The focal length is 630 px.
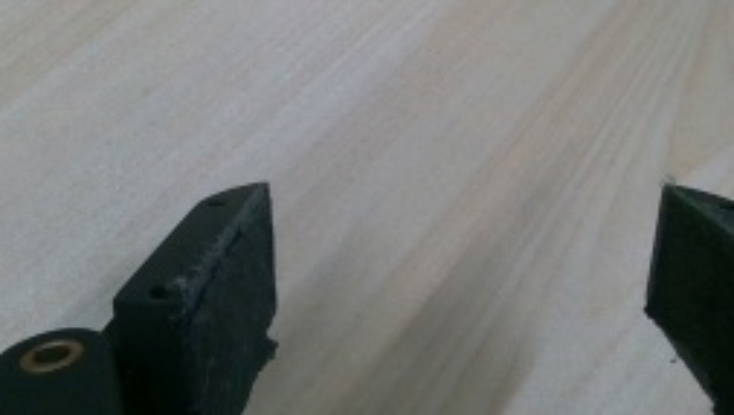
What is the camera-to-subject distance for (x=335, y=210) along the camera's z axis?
0.439 feet

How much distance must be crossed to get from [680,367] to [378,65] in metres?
0.095

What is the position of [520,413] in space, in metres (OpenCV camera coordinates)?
(0.031, 0.041, 0.126)

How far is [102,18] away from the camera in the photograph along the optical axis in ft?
0.461

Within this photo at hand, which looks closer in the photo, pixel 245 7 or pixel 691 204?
pixel 691 204

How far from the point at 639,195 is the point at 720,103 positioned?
0.039m

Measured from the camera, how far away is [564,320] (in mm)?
133

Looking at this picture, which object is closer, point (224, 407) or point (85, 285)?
point (224, 407)

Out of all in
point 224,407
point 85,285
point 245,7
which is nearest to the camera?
point 224,407

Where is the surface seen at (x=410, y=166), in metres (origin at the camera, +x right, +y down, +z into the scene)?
(0.010, -0.009, 0.139)

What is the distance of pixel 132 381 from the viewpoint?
0.070 metres

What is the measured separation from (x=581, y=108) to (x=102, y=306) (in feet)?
0.375

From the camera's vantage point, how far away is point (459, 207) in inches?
5.42

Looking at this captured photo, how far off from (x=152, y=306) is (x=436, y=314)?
0.073 meters

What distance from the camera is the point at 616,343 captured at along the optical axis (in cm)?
13.3

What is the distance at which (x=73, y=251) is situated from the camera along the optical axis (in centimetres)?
12.4

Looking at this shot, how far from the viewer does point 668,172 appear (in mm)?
148

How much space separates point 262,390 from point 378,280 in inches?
1.21

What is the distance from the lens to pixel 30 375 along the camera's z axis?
64 millimetres

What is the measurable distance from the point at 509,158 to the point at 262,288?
2.88 inches

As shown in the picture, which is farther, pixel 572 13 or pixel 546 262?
pixel 572 13

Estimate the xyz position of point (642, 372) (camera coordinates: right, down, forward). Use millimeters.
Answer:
(59, 35, 132)

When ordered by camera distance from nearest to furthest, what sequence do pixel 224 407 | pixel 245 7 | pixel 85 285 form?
pixel 224 407, pixel 85 285, pixel 245 7
